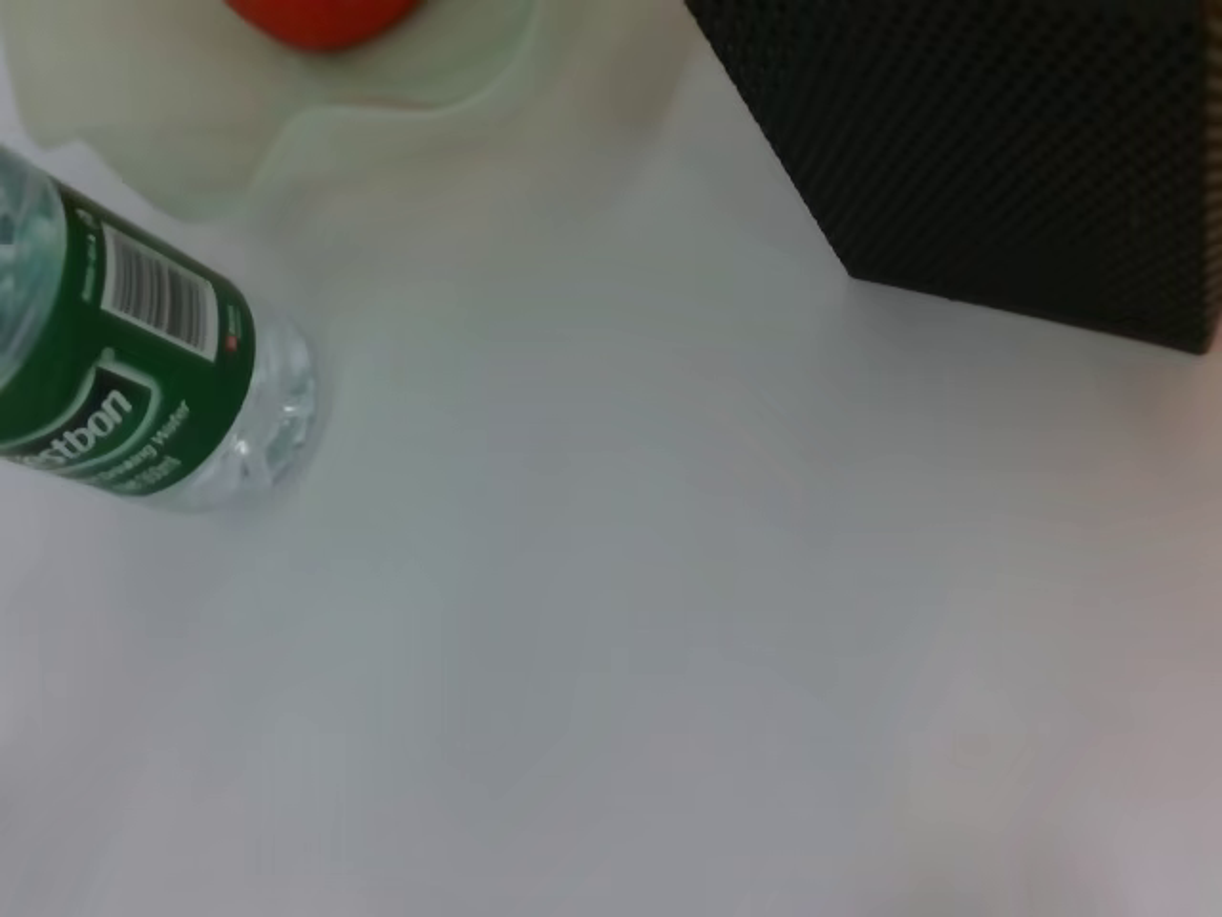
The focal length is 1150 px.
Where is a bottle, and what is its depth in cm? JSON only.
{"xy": [149, 390], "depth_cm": 24.8}
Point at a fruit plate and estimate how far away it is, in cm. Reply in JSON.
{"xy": [205, 113], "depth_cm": 33.4}
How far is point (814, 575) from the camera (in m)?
0.231
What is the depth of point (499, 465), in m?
0.269
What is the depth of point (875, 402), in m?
0.236
